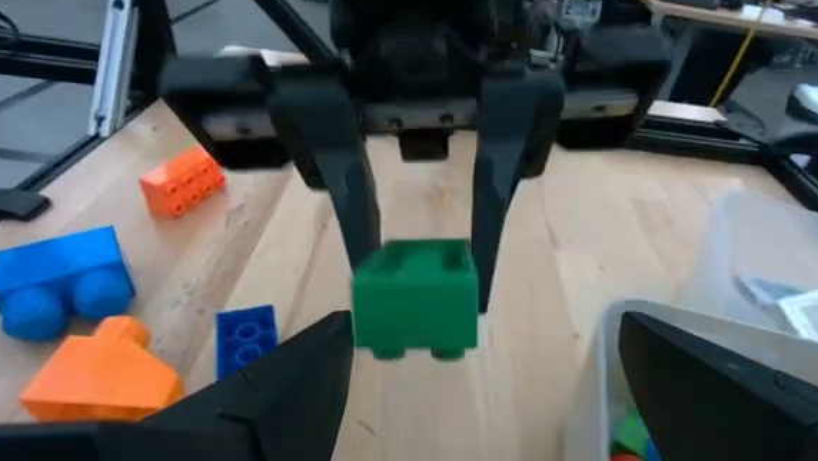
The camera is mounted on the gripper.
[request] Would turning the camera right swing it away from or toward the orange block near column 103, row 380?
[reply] away from
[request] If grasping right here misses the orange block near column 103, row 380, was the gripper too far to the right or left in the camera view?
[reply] right
